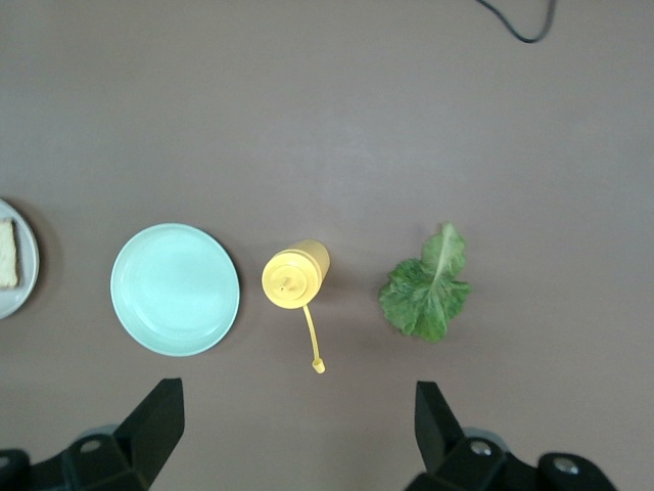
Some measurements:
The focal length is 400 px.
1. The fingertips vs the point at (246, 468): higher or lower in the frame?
The fingertips are higher in the frame.
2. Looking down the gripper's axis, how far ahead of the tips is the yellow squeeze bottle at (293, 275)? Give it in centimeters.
Around 25.6 centimeters to go.
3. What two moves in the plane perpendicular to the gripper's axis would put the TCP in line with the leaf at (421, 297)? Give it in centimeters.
You'd move 14.5 centimeters right and 5.7 centimeters down.
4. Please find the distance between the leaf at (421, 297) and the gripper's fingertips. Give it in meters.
0.422 meters in a straight line.
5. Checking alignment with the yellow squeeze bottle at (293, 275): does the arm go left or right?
Left, as far as I can tell.
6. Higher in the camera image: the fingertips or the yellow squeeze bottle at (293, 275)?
In the camera image, the yellow squeeze bottle at (293, 275) appears higher than the fingertips.
